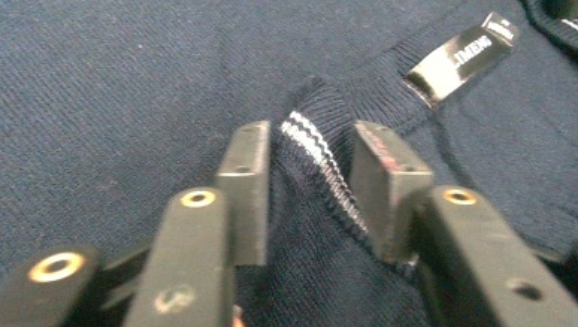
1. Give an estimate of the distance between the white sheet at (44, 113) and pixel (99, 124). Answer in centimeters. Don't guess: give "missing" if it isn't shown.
missing
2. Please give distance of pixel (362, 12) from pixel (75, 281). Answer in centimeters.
13.5 centimeters
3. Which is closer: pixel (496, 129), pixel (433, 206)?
pixel (433, 206)
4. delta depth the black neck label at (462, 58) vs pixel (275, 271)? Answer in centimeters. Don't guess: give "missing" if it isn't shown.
4.0 centimeters
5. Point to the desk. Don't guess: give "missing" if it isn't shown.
missing
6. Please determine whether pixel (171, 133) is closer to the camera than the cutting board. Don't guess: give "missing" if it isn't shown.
missing
